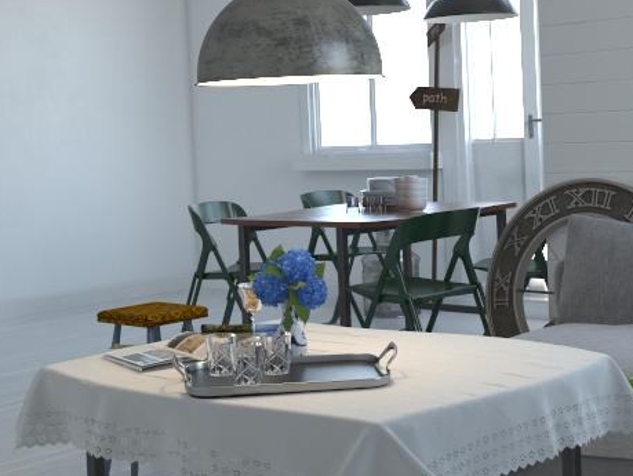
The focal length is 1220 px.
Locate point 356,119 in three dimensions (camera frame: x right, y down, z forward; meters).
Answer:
(0.33, -0.99, 10.19)

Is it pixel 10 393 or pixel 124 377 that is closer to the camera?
pixel 124 377

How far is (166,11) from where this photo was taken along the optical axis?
11.2 meters

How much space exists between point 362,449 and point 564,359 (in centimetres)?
98

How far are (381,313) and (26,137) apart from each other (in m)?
3.34

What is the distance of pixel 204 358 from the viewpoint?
153 inches

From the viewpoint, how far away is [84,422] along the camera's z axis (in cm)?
369

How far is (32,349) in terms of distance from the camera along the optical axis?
27.7 feet

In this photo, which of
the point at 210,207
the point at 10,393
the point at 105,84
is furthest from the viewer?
the point at 105,84

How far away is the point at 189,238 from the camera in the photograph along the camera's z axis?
11500 millimetres

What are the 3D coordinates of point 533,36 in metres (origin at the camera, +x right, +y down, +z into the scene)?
(1.57, -1.47, 8.90)

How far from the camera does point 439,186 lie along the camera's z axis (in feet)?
31.5

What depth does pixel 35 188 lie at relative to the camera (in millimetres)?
10182

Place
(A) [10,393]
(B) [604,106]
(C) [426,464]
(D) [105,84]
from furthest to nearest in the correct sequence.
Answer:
(D) [105,84] → (A) [10,393] → (B) [604,106] → (C) [426,464]

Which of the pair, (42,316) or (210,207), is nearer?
(210,207)

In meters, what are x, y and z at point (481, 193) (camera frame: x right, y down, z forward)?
(1.26, -0.34, 9.40)

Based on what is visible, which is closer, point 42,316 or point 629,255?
point 629,255

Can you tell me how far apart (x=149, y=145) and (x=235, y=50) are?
7656mm

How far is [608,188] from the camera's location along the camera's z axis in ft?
19.5

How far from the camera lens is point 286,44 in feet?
11.5

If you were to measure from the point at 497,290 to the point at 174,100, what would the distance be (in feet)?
18.6

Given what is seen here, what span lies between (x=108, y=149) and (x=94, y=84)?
59 cm

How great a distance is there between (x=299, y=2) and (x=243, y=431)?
4.11ft
